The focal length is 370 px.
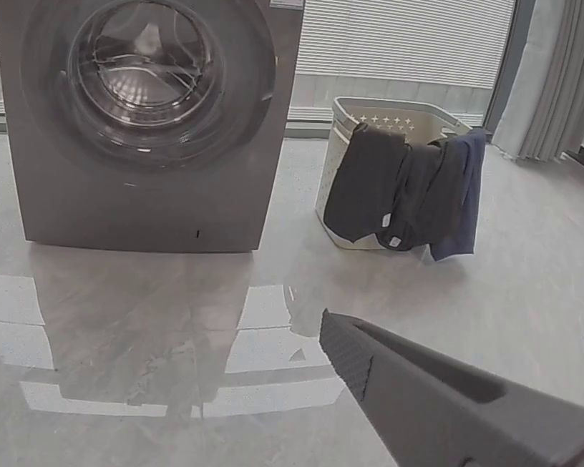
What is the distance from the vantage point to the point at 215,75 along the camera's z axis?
654 millimetres

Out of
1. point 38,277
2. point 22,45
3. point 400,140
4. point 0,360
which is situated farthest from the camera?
point 400,140

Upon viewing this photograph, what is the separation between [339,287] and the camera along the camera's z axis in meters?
0.973

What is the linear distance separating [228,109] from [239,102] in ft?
0.085

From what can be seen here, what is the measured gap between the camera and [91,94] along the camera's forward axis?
0.604 m

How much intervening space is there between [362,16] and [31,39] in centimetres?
139.0

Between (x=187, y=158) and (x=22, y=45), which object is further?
(x=187, y=158)

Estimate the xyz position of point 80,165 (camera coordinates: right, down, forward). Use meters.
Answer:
(-0.428, -0.129, 0.675)

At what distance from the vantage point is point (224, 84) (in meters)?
0.672

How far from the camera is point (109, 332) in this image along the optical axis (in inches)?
27.30

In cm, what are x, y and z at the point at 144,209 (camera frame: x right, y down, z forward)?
(-32.3, -4.6, 79.8)

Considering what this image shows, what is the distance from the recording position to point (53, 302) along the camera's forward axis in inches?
27.23

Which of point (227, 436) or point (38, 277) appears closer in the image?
point (227, 436)

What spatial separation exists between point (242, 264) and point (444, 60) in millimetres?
1508

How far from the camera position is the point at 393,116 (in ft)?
3.736

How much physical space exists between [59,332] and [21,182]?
1.120 feet

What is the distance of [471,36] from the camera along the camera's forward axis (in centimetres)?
175.1

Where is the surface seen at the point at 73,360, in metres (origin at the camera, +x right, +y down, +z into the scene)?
(-0.381, 0.261, 0.620)

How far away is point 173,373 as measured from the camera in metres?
0.678

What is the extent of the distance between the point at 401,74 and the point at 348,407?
1.499 meters

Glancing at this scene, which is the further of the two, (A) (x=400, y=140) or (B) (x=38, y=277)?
(A) (x=400, y=140)

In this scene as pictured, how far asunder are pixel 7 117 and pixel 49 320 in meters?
0.436

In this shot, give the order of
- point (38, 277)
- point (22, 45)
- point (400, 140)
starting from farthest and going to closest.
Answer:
point (400, 140) > point (38, 277) > point (22, 45)
